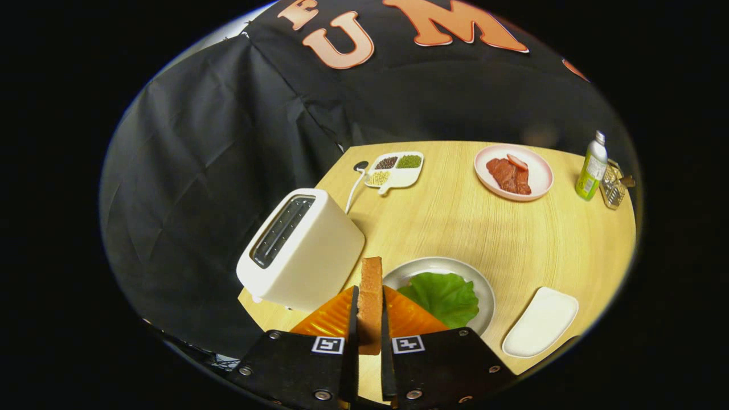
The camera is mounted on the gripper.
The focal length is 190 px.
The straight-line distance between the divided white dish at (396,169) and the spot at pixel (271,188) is 67.6 cm.
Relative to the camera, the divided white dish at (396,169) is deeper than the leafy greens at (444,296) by 26.3 cm.
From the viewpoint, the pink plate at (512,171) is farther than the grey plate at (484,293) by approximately 9.6 cm.
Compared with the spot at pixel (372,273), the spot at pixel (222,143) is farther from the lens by 46.0 cm.
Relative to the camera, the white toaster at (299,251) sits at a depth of 23.5 cm.
